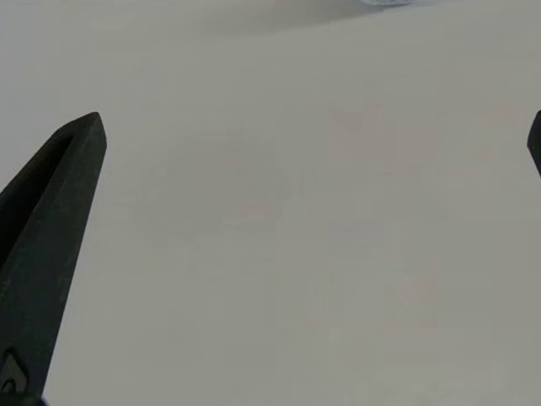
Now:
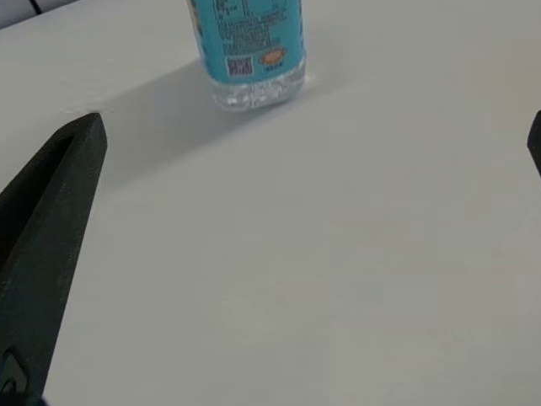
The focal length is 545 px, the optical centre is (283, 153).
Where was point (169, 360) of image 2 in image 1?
[308, 105]
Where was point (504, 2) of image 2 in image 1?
out of view
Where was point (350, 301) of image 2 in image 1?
[421, 97]
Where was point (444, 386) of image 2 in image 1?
[469, 140]
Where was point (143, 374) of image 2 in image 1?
[292, 108]
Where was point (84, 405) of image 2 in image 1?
[257, 114]
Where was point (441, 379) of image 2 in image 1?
[468, 137]
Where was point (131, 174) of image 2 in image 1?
[299, 25]
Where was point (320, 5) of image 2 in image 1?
out of view
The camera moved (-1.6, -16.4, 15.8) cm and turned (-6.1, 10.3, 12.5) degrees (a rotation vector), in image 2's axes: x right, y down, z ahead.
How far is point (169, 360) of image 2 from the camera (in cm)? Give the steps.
Match in image 1: (308, 105)
Lens distortion: small
With the camera's turn undone = (308, 105) rotated by (6.1, -10.3, -12.5) degrees = (192, 52)
Disparity in y = 52 - 360 = -308 px
Pixels from centre = 52 - 153 = -101 px
Depth = (focal length * move down - pixels from centre * move ahead) / disparity = (545 * (-16.4) - (-101) * 15.8) / (-308) = (-8938 - (-1595.8)) / (-308) = -7342.2 / (-308) = 23.8 cm
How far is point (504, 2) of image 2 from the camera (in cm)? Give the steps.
Match in image 1: out of view, so can't triangulate
Estimated depth ~ 35.4 cm
